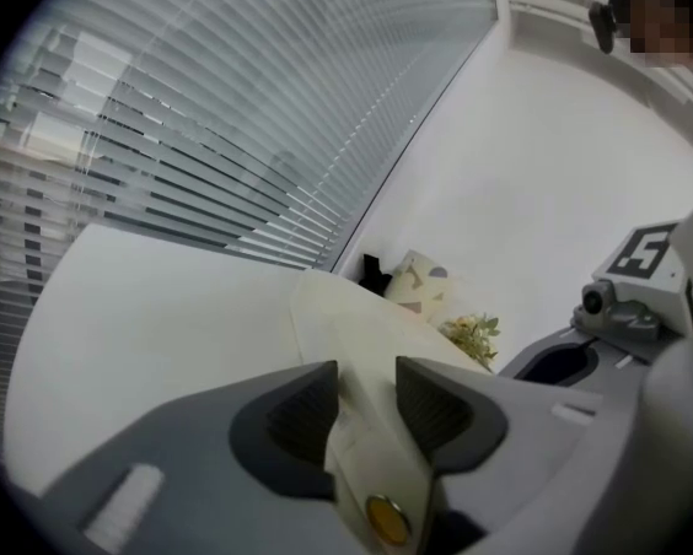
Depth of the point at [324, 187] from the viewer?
Approx. 0.395 meters

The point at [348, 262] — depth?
Approx. 0.539 meters

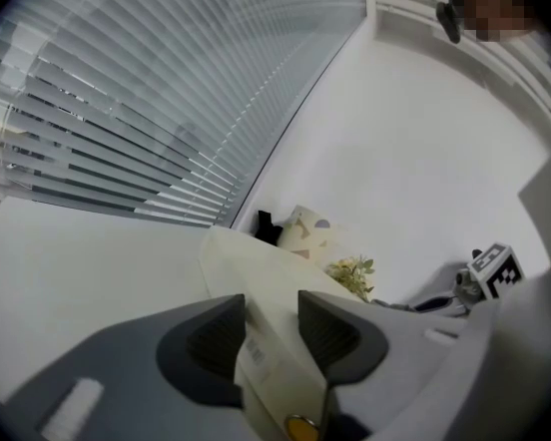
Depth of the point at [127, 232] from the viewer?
Approx. 0.144 meters

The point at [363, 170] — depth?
Approx. 0.597 meters

